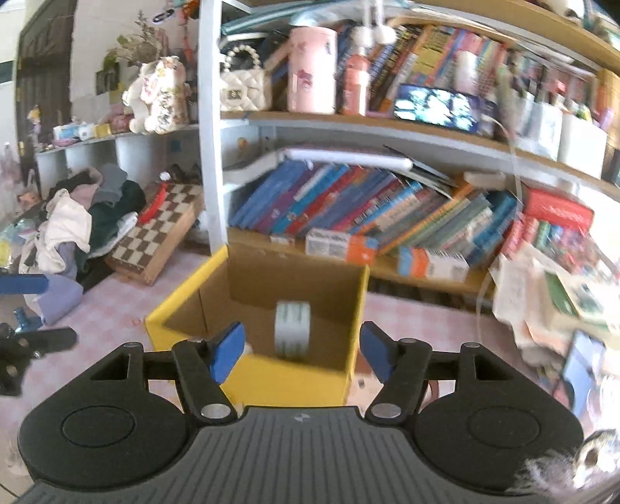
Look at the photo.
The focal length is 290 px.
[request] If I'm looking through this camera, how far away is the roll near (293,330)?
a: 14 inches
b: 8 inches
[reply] a
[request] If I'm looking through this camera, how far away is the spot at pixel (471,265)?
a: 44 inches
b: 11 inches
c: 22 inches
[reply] c
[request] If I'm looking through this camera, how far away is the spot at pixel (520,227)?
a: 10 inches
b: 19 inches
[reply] b
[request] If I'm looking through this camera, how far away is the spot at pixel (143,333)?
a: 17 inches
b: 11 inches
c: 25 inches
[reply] a
